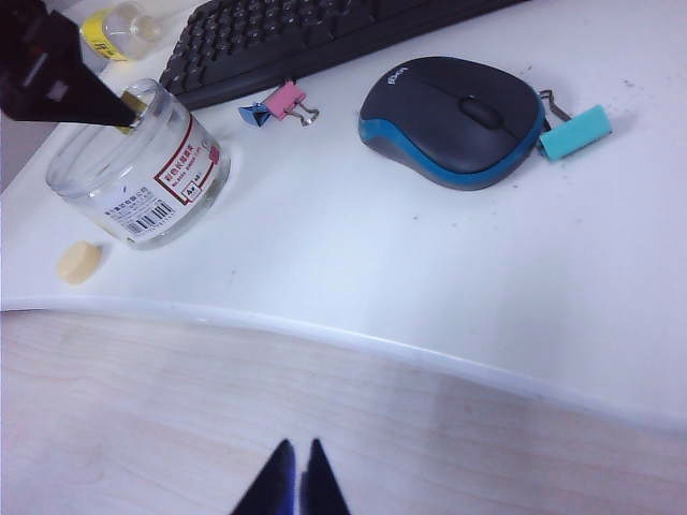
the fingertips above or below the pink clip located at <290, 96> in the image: below
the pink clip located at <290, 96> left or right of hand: left
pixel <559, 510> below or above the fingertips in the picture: below
